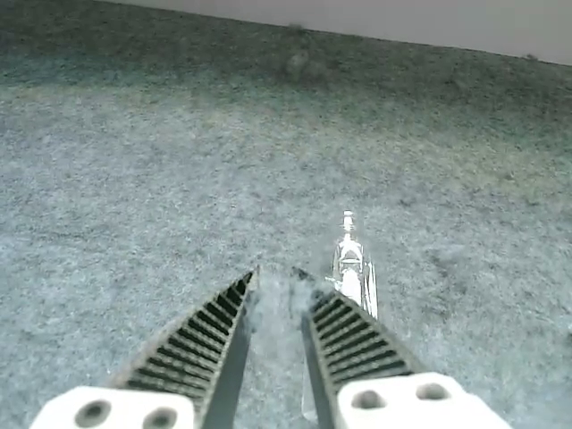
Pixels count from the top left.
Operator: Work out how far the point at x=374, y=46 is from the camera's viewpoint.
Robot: 41.6cm.
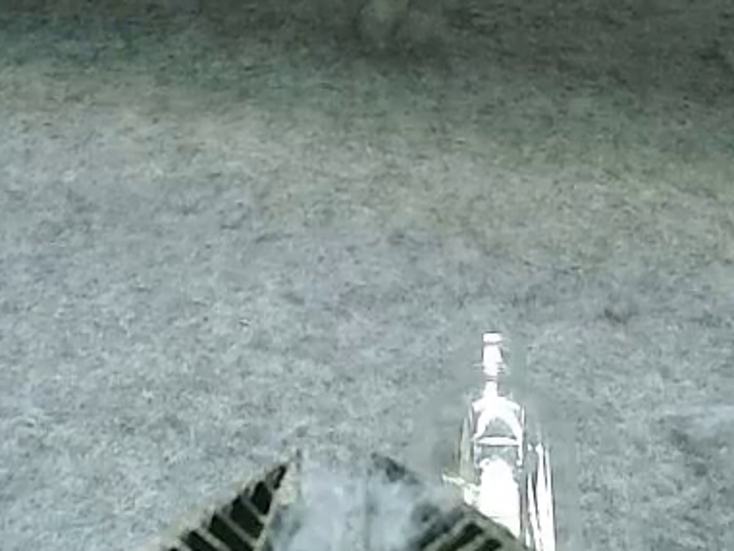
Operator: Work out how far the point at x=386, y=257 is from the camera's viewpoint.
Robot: 29.5cm.
